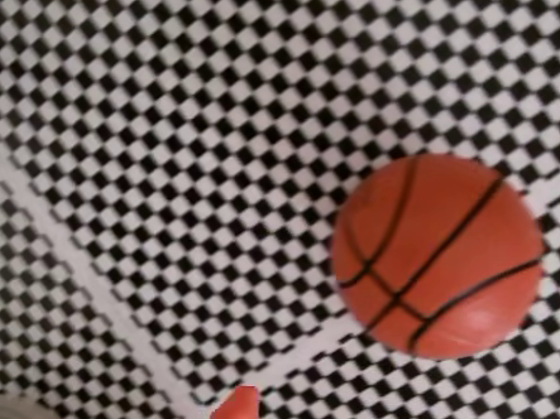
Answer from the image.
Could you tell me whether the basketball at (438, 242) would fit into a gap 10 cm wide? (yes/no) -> yes
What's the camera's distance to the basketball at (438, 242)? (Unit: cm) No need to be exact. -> 12 cm
